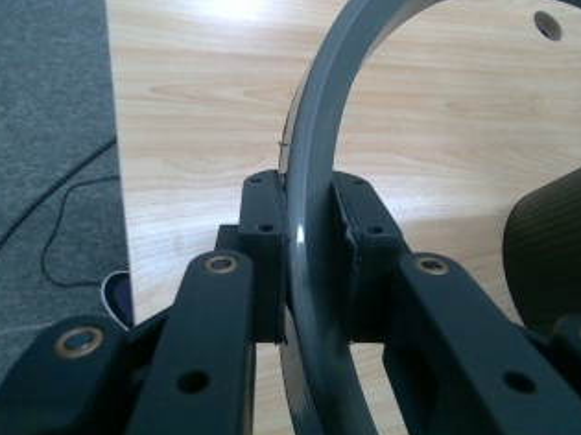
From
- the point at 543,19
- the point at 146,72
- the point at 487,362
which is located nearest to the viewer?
the point at 487,362

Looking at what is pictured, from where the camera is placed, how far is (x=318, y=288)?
0.09 meters

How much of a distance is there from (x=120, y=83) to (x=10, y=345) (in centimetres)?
67.4

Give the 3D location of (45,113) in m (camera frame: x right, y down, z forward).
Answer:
(-0.557, -0.237, 0.888)

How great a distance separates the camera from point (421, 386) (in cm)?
7.5

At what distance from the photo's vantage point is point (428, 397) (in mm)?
73

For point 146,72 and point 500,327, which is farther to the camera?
point 146,72

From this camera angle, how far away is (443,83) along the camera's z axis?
431 millimetres

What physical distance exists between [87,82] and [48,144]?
189 millimetres

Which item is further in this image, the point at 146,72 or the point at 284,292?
the point at 146,72

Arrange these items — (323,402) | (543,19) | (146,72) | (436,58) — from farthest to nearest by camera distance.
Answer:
(543,19) → (436,58) → (146,72) → (323,402)

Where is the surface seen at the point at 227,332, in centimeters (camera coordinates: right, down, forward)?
(-0.9, 1.7, 6.0)

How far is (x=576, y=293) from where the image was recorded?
0.31m

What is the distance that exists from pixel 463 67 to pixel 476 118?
0.07 metres

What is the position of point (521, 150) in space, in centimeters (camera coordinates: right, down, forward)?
(25.0, -7.3, 43.8)

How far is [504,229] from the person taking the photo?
39.0 cm

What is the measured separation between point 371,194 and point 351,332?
0.03 metres

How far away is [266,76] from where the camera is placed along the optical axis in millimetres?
353

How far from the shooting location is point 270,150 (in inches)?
12.94

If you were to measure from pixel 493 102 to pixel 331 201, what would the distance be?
427 millimetres

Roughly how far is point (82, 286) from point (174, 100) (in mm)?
637

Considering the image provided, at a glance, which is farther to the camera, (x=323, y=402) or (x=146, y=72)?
(x=146, y=72)

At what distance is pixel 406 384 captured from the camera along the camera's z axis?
0.08 m
